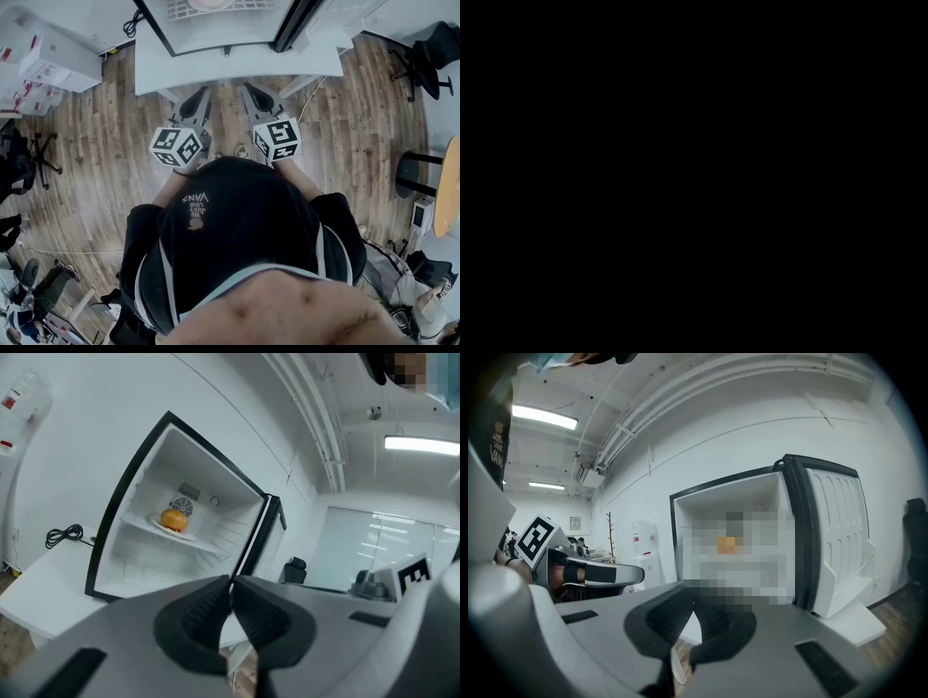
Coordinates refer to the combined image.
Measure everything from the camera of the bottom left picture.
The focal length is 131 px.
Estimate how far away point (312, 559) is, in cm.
244.9
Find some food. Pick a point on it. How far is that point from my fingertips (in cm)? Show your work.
Where the fingertips would meet: at (242, 571), depth ≈ 11.0 cm
Food: at (174, 519), depth ≈ 38.0 cm
Forward = object depth - fingertip depth = 38.0 - 11.0 = 27.0 cm
Right of the fingertips ≈ -18.7 cm
Down from the fingertips ≈ -2.6 cm
Straight-line distance = √(forward² + right² + down²) = √(27.0² + (-18.7)² + (-2.6)²) = 32.9 cm
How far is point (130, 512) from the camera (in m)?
0.366
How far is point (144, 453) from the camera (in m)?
0.231
